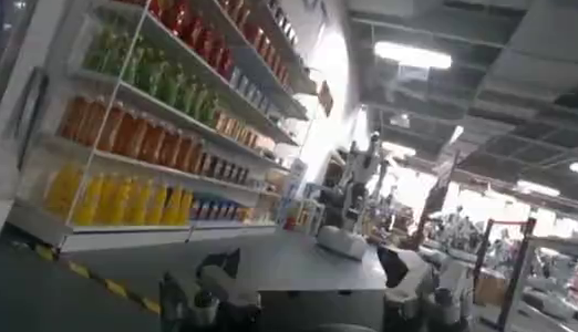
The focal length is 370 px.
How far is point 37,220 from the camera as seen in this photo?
1.51m

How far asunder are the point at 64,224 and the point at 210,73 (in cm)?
109.7

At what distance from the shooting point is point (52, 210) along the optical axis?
1535 millimetres

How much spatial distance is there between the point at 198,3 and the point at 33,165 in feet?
3.57

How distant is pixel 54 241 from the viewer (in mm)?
1491

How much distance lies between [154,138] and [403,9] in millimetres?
4386

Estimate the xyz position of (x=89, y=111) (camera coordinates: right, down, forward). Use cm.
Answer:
(-85.2, -23.3, 157.2)

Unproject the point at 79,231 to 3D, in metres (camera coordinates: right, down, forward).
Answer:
(-0.900, 0.283, 1.575)

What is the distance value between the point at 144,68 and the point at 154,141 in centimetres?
35.5

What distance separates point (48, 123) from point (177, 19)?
741 millimetres

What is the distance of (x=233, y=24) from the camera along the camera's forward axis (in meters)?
2.12

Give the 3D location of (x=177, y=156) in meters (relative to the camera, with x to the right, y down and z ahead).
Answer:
(-0.654, -0.055, 2.170)

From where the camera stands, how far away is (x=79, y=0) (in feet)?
5.02

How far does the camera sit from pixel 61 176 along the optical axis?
61.55 inches

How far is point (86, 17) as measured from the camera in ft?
5.04

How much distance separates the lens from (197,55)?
1900 millimetres

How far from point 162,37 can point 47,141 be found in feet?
2.16

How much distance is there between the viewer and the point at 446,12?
5.23m
